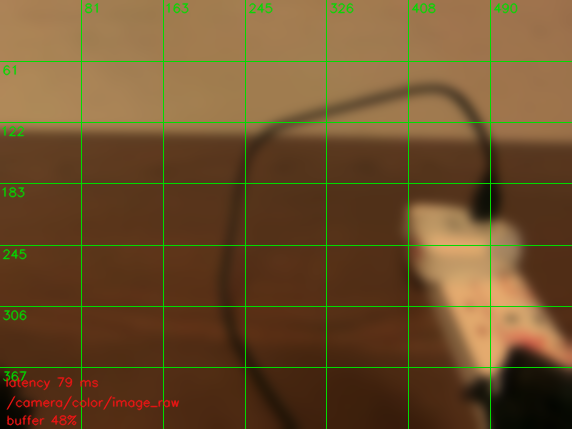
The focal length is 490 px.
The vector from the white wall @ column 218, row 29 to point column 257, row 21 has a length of 45 millimetres.
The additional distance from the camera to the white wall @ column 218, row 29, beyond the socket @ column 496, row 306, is 230 millimetres.
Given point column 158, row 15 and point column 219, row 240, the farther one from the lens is point column 158, row 15.
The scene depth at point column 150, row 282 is 360 millimetres.
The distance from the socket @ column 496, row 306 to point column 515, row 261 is 39 millimetres.
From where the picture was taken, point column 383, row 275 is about 377 millimetres away.
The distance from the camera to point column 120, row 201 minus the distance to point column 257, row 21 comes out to -86 millimetres.
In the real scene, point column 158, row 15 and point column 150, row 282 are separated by 331 millimetres, point to point.
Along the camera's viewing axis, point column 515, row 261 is 338 millimetres out.
